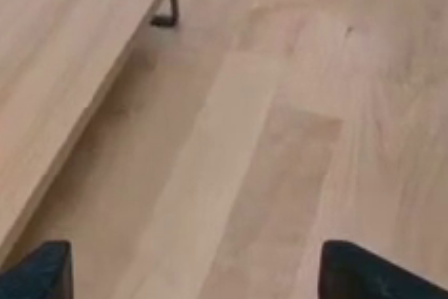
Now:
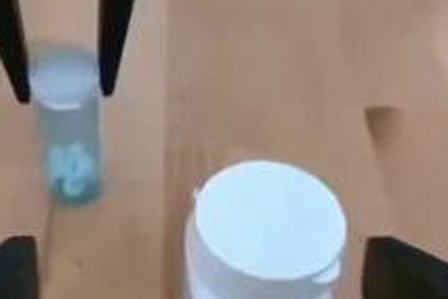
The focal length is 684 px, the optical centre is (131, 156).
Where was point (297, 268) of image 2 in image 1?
out of view
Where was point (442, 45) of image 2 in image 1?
out of view
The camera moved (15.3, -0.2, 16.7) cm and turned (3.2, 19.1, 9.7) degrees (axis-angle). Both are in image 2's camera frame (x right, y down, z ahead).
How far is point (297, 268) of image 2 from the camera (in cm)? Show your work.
Match in image 1: out of view, so can't triangulate
Depth by eye ≈ 16.3 cm
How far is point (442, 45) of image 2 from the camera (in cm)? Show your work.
Match in image 1: out of view, so can't triangulate
Depth by eye ≈ 35.5 cm
